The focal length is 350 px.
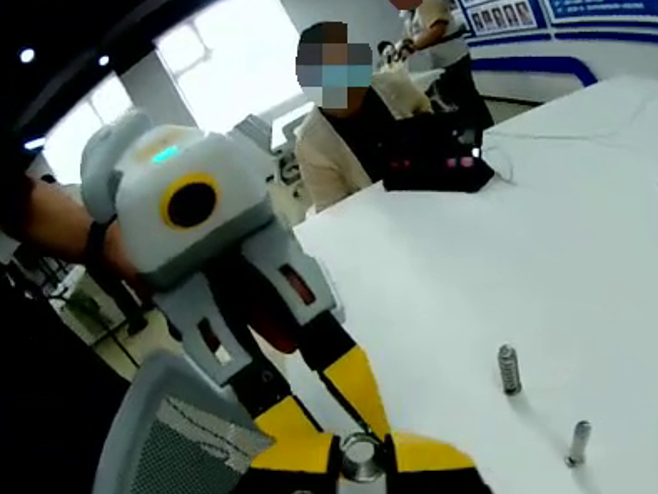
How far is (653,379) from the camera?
0.585ft

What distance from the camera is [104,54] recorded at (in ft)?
11.047

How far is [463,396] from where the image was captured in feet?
0.905

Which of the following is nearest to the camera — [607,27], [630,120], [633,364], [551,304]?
[633,364]

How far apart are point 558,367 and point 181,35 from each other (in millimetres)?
4849

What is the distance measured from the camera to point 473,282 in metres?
0.387

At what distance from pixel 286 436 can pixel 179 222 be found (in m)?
0.101

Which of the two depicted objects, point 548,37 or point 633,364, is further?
point 548,37

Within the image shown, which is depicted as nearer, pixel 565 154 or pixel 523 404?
pixel 523 404

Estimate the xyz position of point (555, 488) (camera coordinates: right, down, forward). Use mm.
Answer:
(158, 172, 167)

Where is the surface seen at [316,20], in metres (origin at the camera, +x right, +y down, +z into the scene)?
(-0.227, -2.890, 3.818)

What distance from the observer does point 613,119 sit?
20.98 inches

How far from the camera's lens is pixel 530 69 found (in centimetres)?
245.8

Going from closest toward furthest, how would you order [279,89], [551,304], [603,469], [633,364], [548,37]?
[603,469] → [633,364] → [551,304] → [548,37] → [279,89]

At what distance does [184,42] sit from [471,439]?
4.809 metres

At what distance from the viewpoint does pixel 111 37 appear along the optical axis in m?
3.135

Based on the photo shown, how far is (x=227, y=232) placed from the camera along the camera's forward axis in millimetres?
168

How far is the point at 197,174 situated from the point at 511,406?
0.283 meters

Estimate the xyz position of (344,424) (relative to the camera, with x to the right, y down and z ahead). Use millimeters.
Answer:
(13, 174, 313)

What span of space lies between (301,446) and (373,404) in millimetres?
57

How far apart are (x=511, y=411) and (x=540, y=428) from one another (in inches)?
1.21

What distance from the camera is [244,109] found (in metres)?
4.125

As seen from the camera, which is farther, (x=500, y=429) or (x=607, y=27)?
(x=607, y=27)
